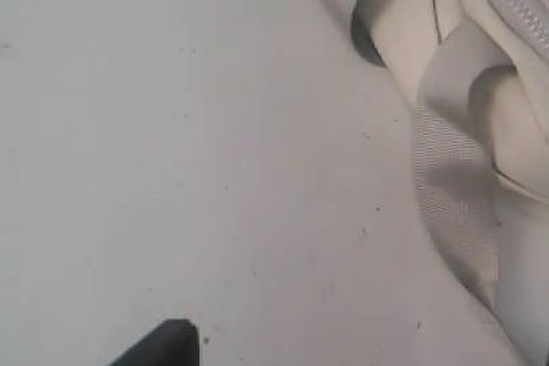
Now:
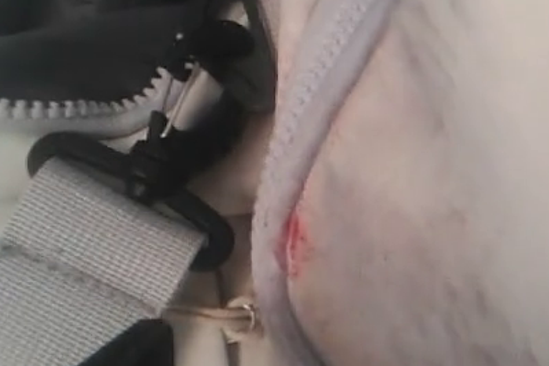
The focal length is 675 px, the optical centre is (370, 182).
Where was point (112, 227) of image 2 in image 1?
out of view
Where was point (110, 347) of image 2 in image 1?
on the gripper
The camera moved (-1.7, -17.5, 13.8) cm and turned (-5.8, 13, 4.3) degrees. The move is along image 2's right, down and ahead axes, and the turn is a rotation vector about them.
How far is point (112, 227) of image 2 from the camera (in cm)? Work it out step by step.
Match in image 1: out of view, so can't triangulate
Estimated depth ≈ 15.9 cm
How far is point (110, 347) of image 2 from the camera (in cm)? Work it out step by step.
Match in image 1: it moves with the camera, so can't triangulate
Estimated depth ≈ 10.1 cm
